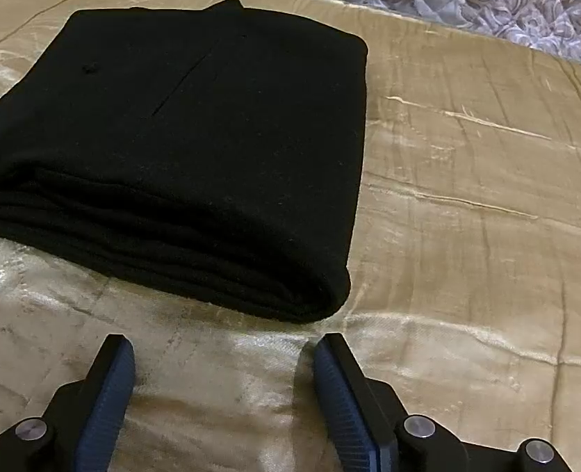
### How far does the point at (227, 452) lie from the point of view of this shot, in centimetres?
10.0 centimetres

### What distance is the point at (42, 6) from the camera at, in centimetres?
32.1 centimetres

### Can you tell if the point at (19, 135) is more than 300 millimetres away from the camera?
No

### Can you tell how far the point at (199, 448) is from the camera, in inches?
4.0 inches

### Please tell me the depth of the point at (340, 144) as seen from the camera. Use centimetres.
15.0 centimetres

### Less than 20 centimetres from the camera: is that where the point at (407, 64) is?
No

